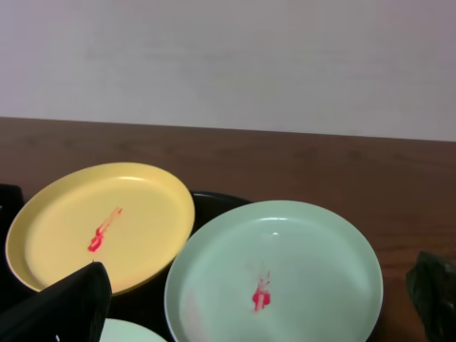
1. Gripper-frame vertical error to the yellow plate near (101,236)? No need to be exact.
down by 5 inches
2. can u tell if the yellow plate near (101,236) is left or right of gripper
left
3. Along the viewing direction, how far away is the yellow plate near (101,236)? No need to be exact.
approx. 13 inches
